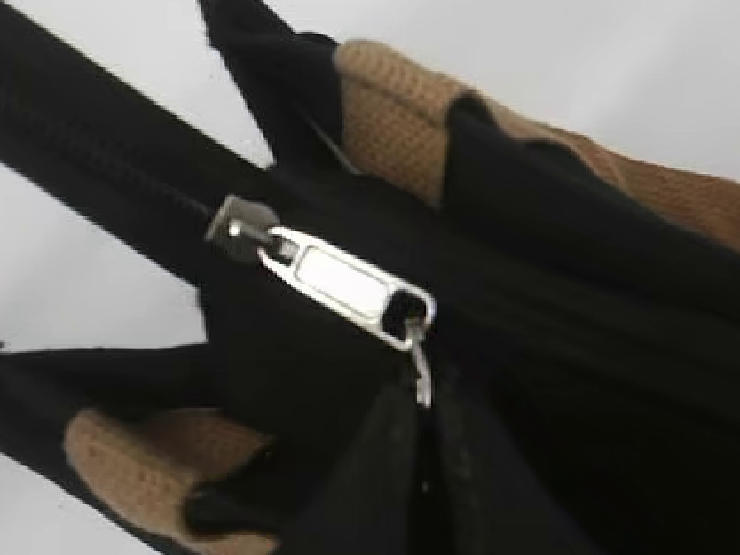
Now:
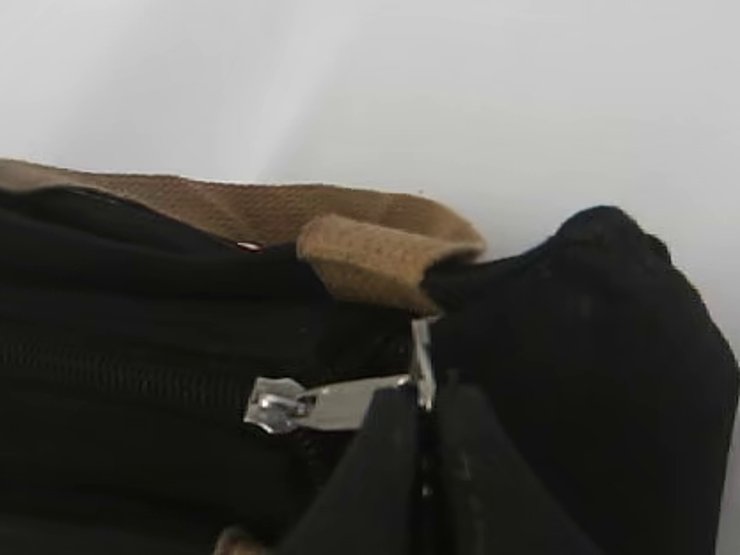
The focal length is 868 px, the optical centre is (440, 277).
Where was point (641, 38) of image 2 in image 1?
out of view
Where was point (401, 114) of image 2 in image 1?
[674, 92]
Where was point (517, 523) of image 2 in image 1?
on the gripper
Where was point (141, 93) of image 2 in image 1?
[357, 2]
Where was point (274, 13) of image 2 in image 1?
out of view
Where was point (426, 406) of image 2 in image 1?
on the gripper
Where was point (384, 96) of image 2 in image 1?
[655, 66]
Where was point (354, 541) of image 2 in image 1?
on the gripper
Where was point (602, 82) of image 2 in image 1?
out of view
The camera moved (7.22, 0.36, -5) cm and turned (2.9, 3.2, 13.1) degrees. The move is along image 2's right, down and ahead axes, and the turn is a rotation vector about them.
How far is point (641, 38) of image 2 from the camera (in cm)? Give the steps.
In image 1: out of view, so can't triangulate
Depth by eye ≈ 34.5 cm
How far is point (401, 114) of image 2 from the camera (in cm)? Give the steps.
In image 1: (674, 92)
Lens distortion: small
Corrected for the turn = (674, 92) rotated by (-2.9, -3.2, -13.1) degrees = (579, 98)
Shift in x = 579 − 401 = 178 px
Pixels from centre = 579 − 440 = 139 px
Depth = (focal length × move right − pixels from centre × move ahead) ÷ shift = (868 × 7.22 − 139 × (-5)) ÷ 178 = (6266.96 − (-695)) ÷ 178 = 6961.96 ÷ 178 = 39.1 cm
